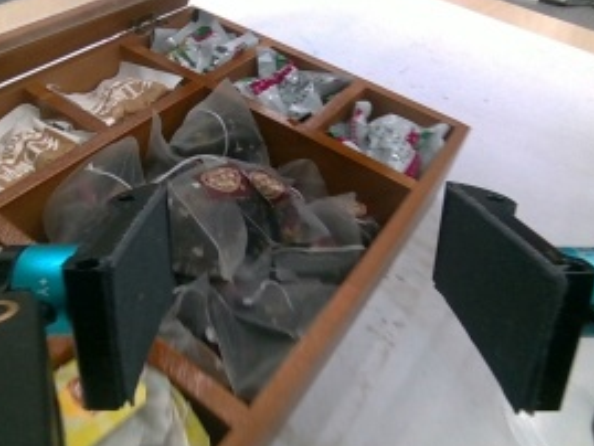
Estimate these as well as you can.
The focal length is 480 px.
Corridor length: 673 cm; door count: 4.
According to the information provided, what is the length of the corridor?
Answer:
673 cm
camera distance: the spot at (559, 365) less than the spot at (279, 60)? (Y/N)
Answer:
Y
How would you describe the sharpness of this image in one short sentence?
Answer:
The image is somewhat soft and lacks fine detail.
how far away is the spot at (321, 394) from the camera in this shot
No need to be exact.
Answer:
Roughly 199 millimeters
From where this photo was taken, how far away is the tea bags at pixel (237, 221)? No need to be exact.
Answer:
Roughly 186 millimeters
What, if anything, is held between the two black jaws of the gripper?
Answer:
Nothing
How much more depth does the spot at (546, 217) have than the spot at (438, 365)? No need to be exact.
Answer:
Roughly 81 millimeters
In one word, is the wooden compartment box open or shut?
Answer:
Open
